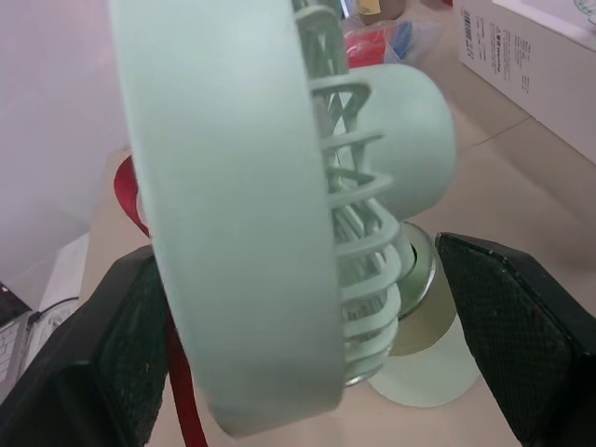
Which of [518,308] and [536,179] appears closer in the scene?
[518,308]

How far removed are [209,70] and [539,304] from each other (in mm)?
66

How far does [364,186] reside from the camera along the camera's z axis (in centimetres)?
6.8

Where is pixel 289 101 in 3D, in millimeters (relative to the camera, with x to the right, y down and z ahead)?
(-1, -18, 54)

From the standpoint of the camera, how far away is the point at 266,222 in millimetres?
55

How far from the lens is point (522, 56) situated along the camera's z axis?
296 mm

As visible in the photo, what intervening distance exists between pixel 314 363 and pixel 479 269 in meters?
0.043

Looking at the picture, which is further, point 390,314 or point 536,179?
point 536,179

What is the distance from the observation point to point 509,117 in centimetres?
33.3

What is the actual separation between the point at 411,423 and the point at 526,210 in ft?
0.557

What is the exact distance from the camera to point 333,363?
6.1 centimetres

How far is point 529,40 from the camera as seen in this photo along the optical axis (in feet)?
0.920

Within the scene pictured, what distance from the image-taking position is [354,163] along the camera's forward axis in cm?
6.8

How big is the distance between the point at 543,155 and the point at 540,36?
0.289 feet

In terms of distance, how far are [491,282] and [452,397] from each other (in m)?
0.164

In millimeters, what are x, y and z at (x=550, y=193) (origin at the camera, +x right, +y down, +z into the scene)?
(184, -21, 268)

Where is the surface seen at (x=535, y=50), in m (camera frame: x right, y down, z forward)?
(0.180, -0.130, 0.279)

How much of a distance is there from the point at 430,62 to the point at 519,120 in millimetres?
153

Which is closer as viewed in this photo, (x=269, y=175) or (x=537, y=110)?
(x=269, y=175)

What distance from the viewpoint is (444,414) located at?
20.3 centimetres

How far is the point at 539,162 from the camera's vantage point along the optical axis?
0.289m
